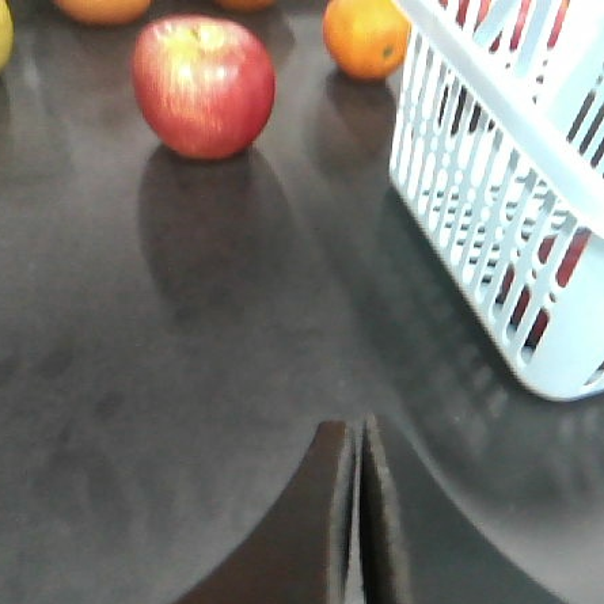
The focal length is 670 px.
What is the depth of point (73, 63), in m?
0.541
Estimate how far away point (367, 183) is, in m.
0.494
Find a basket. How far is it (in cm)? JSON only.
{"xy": [599, 292], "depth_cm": 30.6}
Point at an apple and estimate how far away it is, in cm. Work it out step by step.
Location: (204, 73)
Edge pixels: (133, 87), (274, 87)
Size in pixels = 274 − 133 = 141 px
Actual size ≈ 9.2 cm
Distance from the camera = focal length × actual size ÷ size in pixels = 670 × 9.2 ÷ 141 = 43.7 cm
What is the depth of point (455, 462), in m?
0.341
